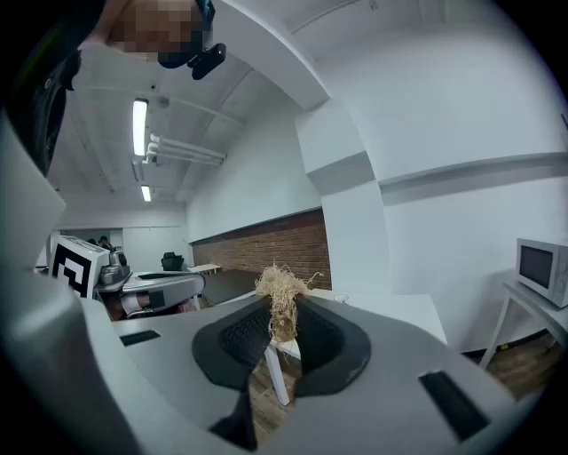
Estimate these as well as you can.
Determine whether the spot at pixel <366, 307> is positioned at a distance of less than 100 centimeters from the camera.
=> Yep
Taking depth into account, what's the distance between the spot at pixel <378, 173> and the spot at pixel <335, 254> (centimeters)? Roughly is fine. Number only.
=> 58
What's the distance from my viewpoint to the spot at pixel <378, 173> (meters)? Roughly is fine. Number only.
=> 0.68
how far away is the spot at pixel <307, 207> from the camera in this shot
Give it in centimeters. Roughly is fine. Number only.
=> 105
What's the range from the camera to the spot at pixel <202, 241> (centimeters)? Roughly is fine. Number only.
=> 315
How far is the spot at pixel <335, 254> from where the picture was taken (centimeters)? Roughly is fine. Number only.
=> 87
